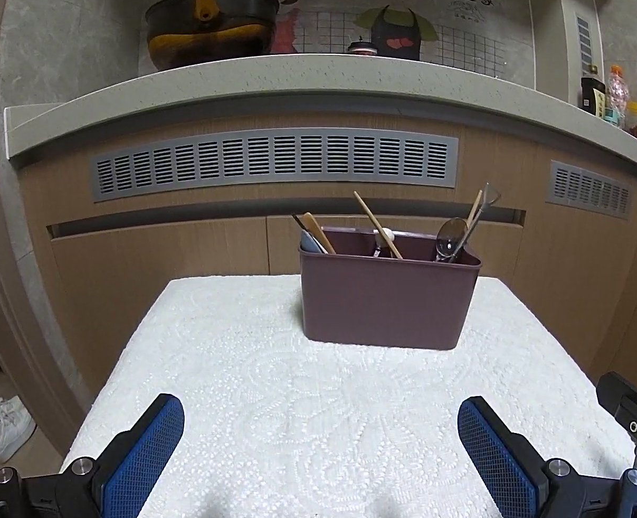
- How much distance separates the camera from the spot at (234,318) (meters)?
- 0.393 meters
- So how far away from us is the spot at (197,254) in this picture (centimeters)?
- 50.3 centimeters
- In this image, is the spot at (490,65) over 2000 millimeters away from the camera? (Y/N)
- N
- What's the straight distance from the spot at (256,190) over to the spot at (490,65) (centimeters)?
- 97.2 centimeters
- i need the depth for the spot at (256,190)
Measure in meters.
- 0.468 meters
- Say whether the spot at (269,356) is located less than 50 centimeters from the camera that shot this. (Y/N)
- Y
